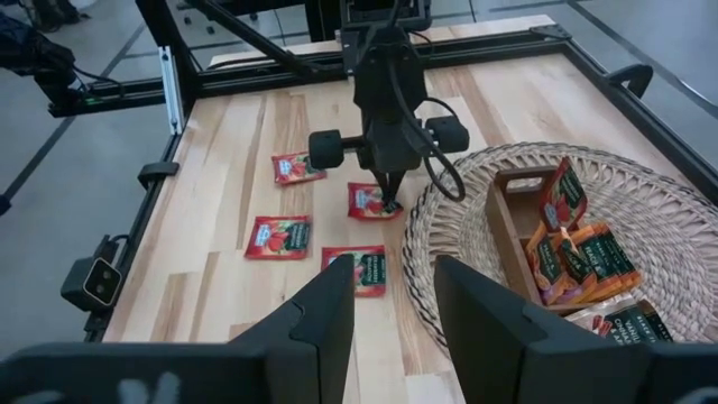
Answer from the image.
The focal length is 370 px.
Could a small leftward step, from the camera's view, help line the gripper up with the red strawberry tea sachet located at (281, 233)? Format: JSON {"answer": "yes"}
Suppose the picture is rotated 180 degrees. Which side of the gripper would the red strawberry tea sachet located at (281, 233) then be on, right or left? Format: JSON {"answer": "right"}
